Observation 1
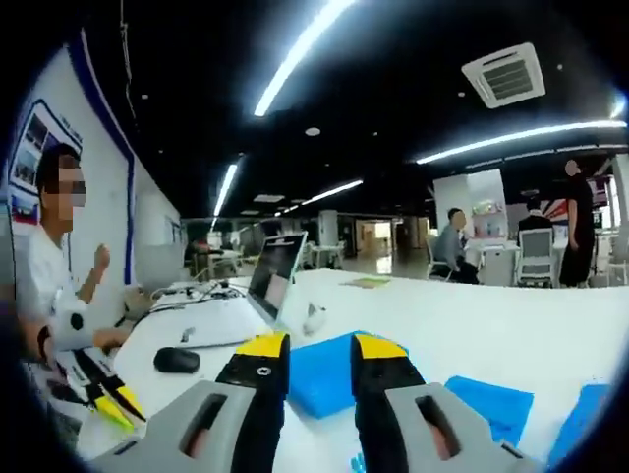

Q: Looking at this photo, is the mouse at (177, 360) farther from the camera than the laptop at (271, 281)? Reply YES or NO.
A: NO
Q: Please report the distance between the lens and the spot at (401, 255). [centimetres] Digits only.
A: 424.0
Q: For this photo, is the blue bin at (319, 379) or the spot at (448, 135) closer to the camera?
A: blue bin at (319, 379)
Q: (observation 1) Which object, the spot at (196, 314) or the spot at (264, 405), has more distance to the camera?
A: spot at (196, 314)
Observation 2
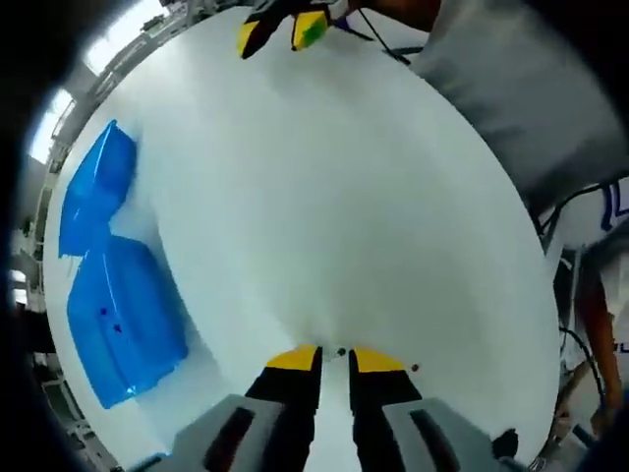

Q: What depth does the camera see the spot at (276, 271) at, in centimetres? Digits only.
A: 12.9
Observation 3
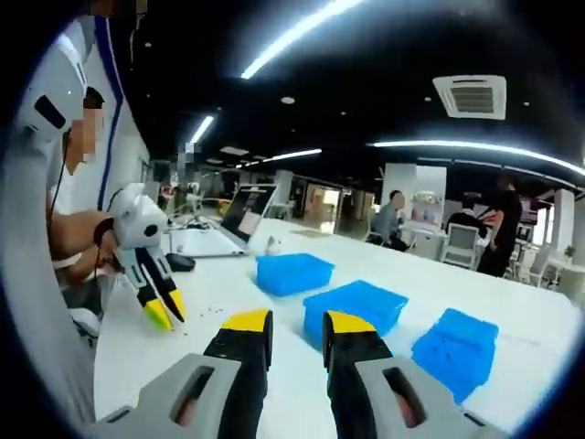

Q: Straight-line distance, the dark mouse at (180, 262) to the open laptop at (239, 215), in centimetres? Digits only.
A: 38.3
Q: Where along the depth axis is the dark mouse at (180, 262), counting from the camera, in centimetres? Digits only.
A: 40.7
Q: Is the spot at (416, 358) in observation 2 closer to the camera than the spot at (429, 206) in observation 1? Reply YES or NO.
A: YES
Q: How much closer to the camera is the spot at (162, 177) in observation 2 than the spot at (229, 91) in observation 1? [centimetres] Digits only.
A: 167.1
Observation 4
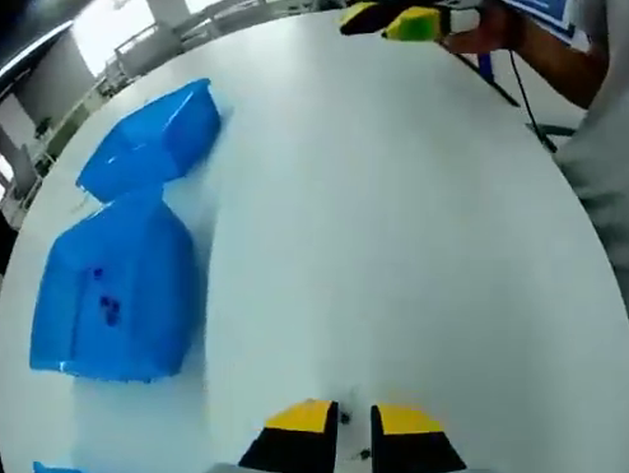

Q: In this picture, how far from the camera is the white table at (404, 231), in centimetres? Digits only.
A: 15.9
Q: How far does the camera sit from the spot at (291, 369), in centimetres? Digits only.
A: 12.9
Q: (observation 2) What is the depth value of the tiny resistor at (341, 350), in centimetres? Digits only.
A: 12.4
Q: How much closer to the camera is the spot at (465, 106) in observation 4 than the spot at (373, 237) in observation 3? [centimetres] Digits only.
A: 233.8
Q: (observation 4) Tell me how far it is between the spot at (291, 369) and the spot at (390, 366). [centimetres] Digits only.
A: 5.2
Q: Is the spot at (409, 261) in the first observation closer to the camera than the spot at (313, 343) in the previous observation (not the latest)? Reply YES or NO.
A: NO
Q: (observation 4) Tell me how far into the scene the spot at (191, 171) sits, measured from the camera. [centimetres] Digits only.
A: 24.0
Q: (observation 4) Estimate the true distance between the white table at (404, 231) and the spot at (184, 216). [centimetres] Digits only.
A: 17.2
